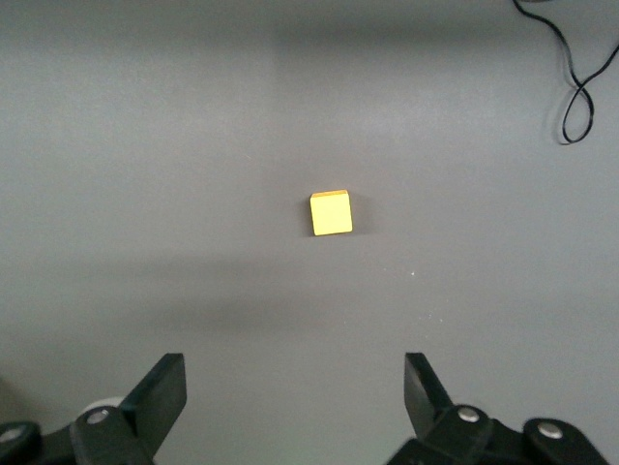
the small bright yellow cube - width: 5.1 cm
